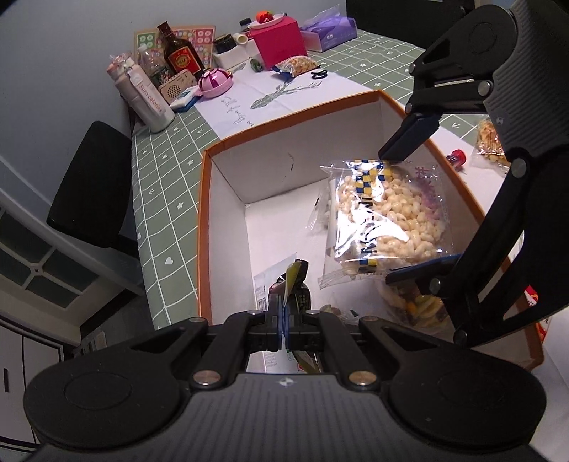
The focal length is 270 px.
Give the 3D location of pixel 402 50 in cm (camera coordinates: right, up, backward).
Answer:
(30.2, 47.9, -50.4)

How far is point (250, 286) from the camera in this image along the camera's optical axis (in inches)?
11.74

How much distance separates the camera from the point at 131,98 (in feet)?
1.690

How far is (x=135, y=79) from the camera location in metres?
0.480

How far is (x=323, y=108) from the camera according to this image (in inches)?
10.41

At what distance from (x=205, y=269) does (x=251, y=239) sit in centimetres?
13.8

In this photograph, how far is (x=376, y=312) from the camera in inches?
9.72

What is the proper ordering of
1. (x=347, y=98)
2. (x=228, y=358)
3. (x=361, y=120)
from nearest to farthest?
1. (x=228, y=358)
2. (x=347, y=98)
3. (x=361, y=120)

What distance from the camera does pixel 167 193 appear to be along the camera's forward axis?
459 mm

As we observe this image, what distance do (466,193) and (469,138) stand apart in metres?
0.254

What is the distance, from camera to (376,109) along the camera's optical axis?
268 mm

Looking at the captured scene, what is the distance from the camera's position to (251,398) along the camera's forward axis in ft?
0.168

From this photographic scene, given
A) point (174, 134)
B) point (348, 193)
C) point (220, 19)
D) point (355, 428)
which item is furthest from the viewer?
point (220, 19)

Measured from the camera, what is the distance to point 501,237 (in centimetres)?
7.1

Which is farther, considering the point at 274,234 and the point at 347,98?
the point at 274,234

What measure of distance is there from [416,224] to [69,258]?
149.9 centimetres

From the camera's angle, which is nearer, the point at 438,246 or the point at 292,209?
the point at 438,246

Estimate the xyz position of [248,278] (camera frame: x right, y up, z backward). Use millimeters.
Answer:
(-41, -47, -300)

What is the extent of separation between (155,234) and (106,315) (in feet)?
4.563

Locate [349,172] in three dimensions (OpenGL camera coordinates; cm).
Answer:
(4.3, 4.4, -17.1)

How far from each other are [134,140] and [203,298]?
0.686m

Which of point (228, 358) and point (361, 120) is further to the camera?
point (361, 120)

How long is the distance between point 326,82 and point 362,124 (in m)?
0.285
